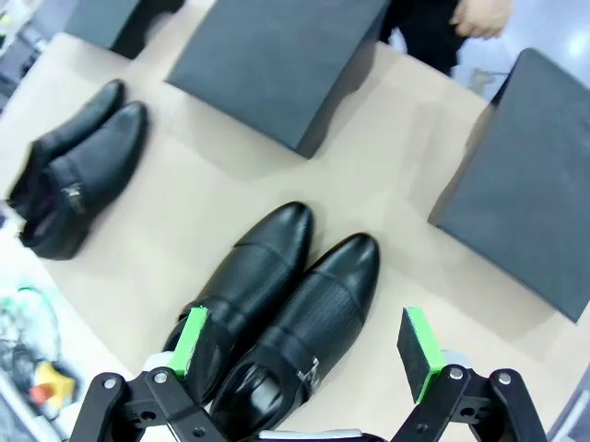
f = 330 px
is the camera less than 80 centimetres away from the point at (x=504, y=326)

Yep

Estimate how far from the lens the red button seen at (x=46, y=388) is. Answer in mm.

I'd estimate 468 millimetres.

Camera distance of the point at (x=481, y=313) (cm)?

I'd estimate 33.7 centimetres.

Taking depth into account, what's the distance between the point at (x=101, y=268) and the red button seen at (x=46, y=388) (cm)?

Roughly 33.7 centimetres.

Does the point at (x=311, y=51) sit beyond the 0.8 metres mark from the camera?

Nope

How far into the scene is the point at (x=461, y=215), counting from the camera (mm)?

It's 300 millimetres away.

